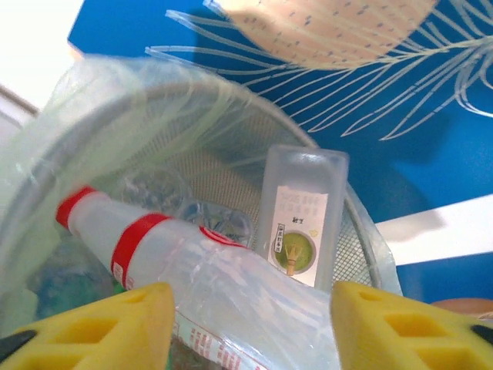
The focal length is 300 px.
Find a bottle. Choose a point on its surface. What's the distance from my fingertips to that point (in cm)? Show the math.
Where the fingertips would meet: at (251, 297), depth ≈ 9.4 cm
Bottle: at (305, 179), depth ≈ 19.9 cm
Forward = object depth − fingertip depth = 19.9 − 9.4 = 10.5 cm
Right of the fingertips ≈ 3.7 cm
Down from the fingertips ≈ -3.8 cm
Straight-line distance = √(forward² + right² + down²) = √(10.5² + 3.7² + (-3.8)²) = 11.8 cm
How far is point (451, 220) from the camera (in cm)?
38.0
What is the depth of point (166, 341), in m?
0.088
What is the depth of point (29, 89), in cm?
36.4
